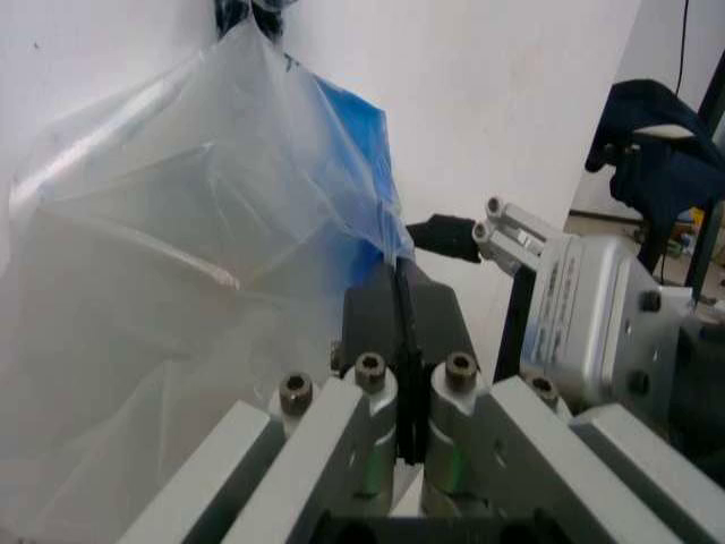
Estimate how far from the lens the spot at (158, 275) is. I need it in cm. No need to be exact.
~30 cm
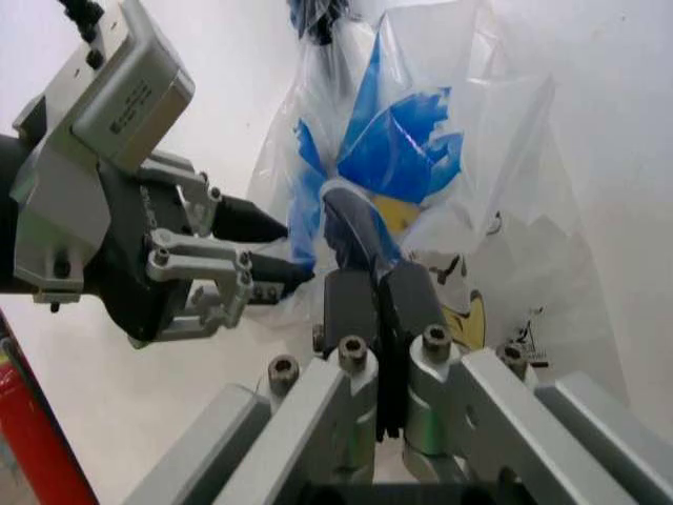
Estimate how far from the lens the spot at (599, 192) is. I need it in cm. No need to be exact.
~33 cm
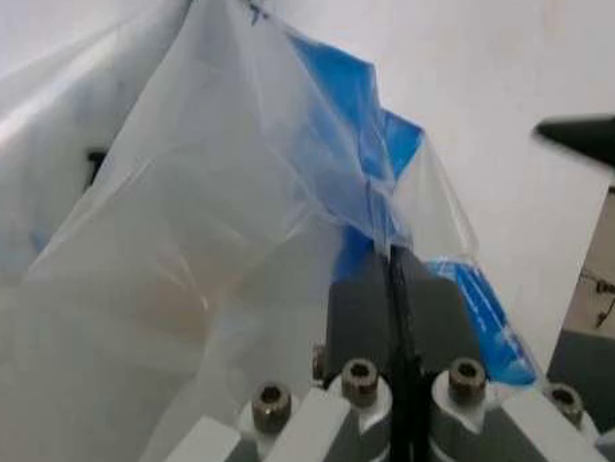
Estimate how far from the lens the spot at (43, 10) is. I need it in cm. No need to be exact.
~26 cm
